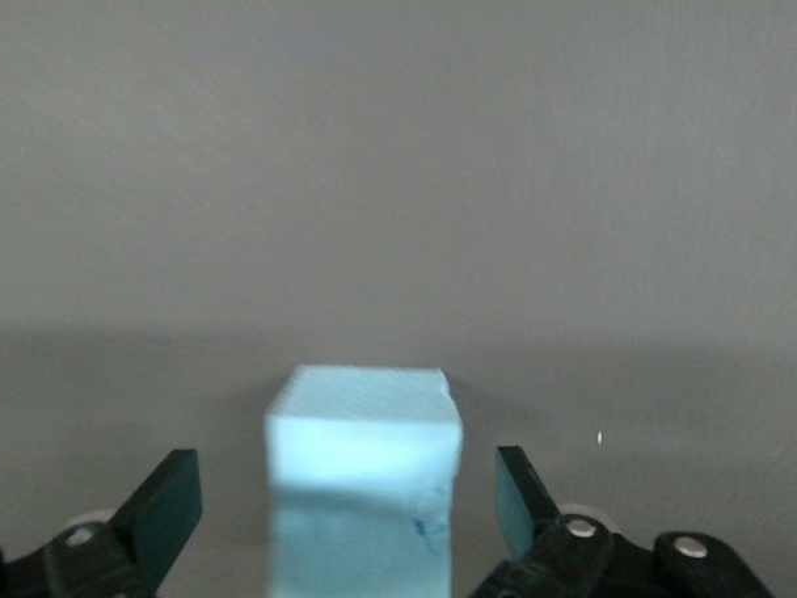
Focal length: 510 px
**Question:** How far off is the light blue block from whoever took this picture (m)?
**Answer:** It's roughly 0.147 m from the lens.

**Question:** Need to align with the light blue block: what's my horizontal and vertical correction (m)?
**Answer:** Translate 0.006 m to the right and 0.019 m up.

